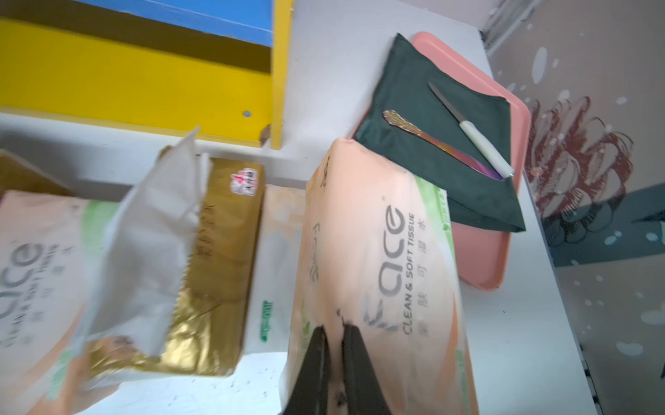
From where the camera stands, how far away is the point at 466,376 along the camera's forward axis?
107 mm

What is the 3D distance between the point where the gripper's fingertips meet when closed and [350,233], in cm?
4.1

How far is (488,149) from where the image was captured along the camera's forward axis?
0.375 meters

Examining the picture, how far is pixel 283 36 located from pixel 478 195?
321mm

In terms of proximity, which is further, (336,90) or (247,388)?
(336,90)

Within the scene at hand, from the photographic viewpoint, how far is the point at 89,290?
0.152m

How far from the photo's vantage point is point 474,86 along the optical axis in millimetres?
439

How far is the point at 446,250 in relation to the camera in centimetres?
13.3

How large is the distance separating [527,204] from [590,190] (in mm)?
113

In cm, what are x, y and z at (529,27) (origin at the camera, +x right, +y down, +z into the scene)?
(42.3, -35.8, 49.9)

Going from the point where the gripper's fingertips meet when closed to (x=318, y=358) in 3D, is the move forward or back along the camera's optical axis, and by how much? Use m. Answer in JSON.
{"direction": "back", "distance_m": 0.020}

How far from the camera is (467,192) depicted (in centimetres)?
34.1

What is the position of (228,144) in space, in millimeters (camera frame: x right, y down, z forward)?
(-125, -68, 278)

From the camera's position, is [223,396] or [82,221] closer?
[82,221]

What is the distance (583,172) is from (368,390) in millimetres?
553

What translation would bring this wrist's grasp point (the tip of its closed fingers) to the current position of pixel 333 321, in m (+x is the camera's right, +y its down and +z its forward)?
(0.000, -0.010, -0.007)

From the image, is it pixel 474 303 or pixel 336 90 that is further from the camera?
pixel 336 90

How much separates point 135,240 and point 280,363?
0.162 meters

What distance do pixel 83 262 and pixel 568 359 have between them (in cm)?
52.8

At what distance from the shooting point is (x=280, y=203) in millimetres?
212

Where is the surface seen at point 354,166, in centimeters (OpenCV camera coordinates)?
(1.1, -2.0, 12.6)

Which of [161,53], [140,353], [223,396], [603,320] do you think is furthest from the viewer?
[603,320]

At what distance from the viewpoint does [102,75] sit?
0.255 m

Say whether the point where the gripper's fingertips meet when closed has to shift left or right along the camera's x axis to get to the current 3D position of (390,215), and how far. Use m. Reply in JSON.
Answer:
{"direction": "right", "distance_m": 0.030}

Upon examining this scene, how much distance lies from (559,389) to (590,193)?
29.6cm

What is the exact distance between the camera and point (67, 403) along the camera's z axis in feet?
0.447

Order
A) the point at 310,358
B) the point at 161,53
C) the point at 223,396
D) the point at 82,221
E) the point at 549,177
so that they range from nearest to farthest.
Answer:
the point at 310,358 < the point at 82,221 < the point at 223,396 < the point at 161,53 < the point at 549,177
